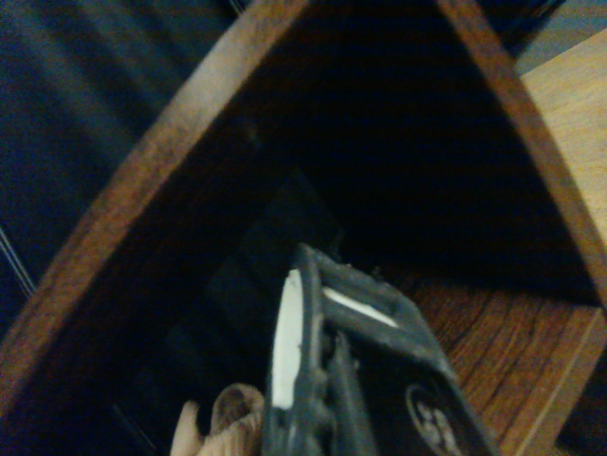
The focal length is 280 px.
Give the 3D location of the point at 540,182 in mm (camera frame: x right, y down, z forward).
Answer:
(88, -8, 97)

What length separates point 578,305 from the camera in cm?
11.3

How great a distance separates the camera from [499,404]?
11.1cm

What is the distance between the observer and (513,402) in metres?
0.107

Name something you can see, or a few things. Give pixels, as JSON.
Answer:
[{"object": "tan cuff", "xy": [224, 424]}]

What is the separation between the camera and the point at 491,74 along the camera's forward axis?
90mm

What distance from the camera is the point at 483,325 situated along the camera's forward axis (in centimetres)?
14.2

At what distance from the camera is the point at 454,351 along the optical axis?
0.474 ft

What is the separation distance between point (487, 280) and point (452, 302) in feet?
0.075

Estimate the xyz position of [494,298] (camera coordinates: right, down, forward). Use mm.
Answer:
(109, 48, 147)

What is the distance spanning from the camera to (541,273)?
0.124 meters

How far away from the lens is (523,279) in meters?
0.138
